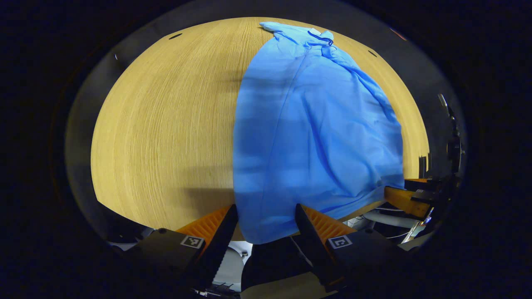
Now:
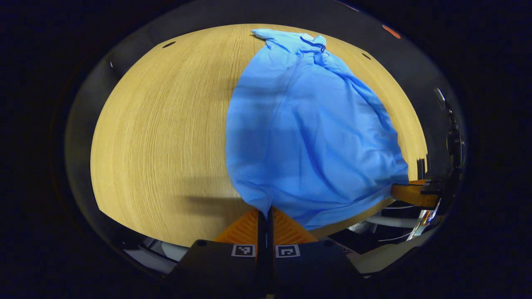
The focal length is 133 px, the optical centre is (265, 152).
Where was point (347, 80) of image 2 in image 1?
[354, 73]
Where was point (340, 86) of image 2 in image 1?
[347, 78]
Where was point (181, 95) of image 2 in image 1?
[189, 80]
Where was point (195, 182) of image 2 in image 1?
[199, 165]
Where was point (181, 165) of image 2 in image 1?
[185, 147]
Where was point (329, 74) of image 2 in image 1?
[336, 67]
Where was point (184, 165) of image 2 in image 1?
[189, 147]
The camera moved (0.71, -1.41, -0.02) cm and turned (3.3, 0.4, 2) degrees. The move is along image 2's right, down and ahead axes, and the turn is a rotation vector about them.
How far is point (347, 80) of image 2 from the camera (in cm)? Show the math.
Same point in image 1: (354, 73)
Lens distortion: too large to triangulate
Depth by eye ≈ 20.1 cm
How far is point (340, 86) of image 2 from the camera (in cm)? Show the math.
Same point in image 1: (347, 78)
Lens distortion: too large to triangulate
Depth by eye ≈ 19.8 cm
